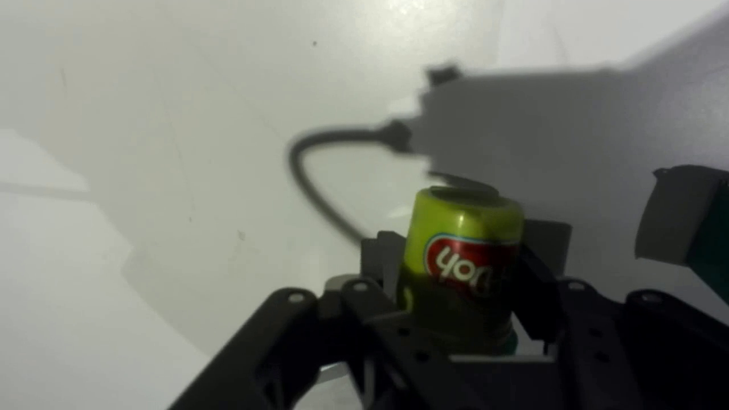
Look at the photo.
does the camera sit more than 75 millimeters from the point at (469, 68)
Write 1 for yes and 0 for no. 1
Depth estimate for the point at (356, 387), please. About 115 millimeters
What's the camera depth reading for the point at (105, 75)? About 189 millimeters
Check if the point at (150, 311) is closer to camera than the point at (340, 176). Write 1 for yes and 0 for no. 0
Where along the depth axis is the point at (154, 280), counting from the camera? About 223 millimeters
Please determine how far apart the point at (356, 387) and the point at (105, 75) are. About 175 millimeters
